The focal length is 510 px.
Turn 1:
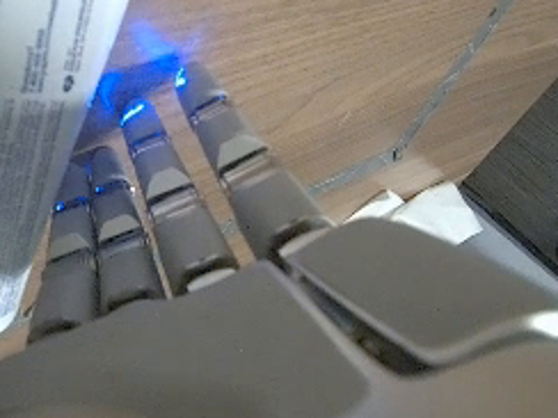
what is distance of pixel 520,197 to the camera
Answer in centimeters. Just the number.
181.8
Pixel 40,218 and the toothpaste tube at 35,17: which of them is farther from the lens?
pixel 40,218
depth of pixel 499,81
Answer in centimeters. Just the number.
44.4
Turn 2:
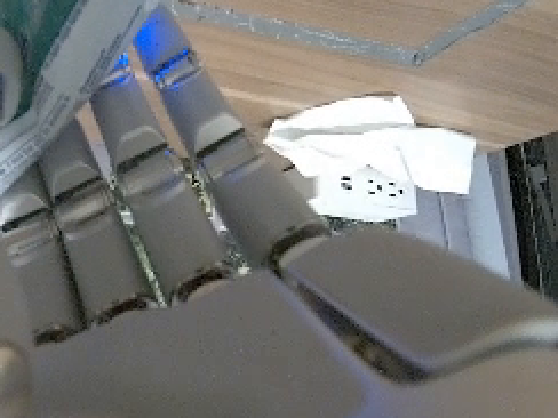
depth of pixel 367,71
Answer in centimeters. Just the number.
43.4
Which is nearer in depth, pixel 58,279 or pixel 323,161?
pixel 58,279
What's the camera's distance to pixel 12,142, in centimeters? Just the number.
10.9
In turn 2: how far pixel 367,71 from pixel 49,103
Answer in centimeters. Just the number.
35.3
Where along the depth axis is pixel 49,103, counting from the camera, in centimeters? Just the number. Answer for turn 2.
10.9
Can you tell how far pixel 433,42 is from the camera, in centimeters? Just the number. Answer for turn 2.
40.1
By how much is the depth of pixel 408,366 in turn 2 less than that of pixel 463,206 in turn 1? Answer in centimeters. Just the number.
50.1
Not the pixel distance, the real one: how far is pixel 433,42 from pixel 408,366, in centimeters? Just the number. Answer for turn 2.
36.4
